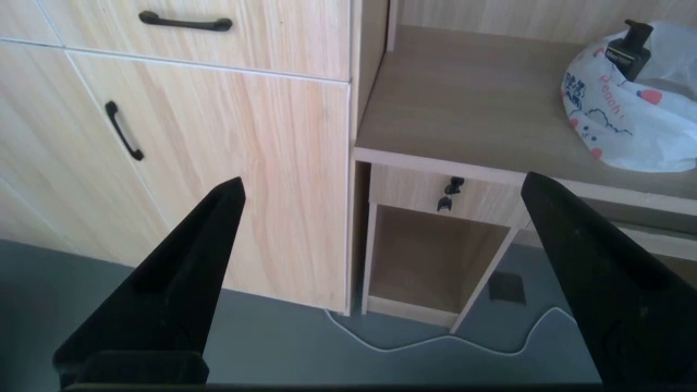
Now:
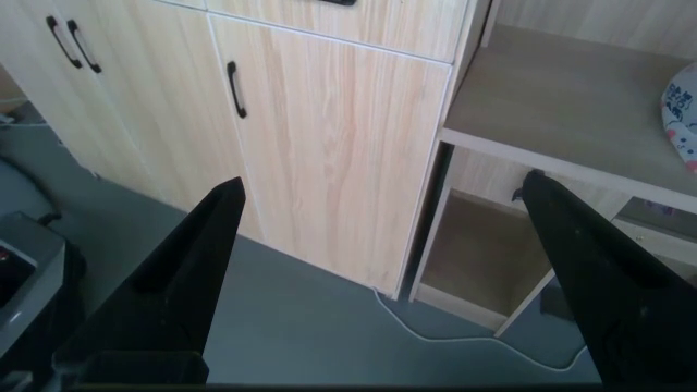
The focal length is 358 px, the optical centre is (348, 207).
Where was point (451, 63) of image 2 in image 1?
[348, 81]
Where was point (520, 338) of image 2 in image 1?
[474, 330]
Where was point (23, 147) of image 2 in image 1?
out of view
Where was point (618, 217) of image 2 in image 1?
hidden
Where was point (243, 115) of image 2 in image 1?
[139, 158]
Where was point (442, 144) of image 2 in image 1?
[358, 163]
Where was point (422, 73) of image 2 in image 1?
[320, 94]
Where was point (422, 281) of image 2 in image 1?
[370, 294]
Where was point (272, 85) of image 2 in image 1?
[163, 122]
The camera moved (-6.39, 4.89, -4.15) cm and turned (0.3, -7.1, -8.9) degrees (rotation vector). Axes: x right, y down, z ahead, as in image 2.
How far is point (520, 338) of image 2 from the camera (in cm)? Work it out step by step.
Match in image 1: (474, 330)
Lens distortion: small
Without the rotation = (474, 330) rotated by (-0.3, 7.1, 8.9) degrees = (504, 361)
Shift in y = 361 - 338 = 23 px
Pixels from centre = 361 - 207 = 154 px
Depth = (focal length * move down - pixels from centre * move ahead) / shift = (358 * 4.89 - 154 * (-4.15)) / 23 = (1750.62 - (-639.1)) / 23 = 2389.72 / 23 = 103.9 cm
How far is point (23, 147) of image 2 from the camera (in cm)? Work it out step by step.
Match in image 1: out of view, so can't triangulate
Estimated depth ~ 141.5 cm
